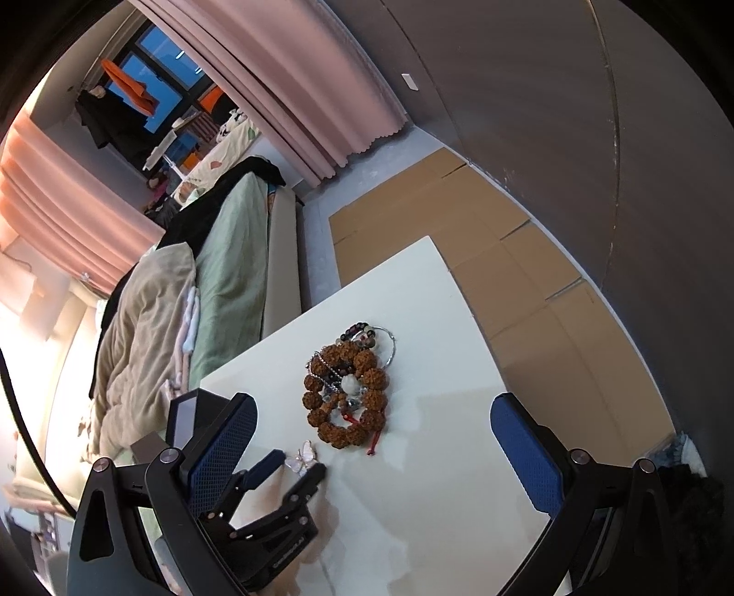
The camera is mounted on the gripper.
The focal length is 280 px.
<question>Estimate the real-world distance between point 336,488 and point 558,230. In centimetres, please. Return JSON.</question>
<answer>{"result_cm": 77.3}</answer>
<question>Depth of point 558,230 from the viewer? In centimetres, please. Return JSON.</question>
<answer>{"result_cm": 61.8}</answer>
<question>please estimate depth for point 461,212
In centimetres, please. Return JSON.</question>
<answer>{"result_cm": 89.8}</answer>
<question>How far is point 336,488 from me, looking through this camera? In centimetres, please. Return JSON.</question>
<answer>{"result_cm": 21.6}</answer>
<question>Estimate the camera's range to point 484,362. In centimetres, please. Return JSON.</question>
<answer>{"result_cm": 19.9}</answer>
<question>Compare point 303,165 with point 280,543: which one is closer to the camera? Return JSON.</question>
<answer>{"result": "point 280,543"}</answer>
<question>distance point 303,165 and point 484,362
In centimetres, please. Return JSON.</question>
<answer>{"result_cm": 155.6}</answer>
